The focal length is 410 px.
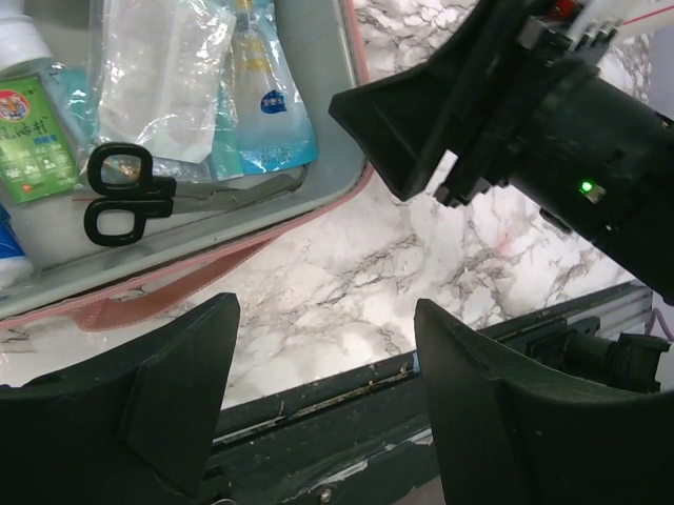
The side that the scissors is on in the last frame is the left.
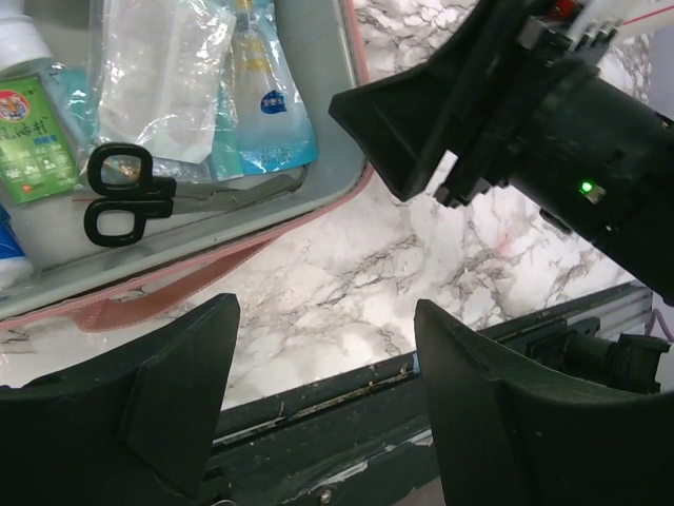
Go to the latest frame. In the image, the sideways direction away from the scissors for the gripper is right.
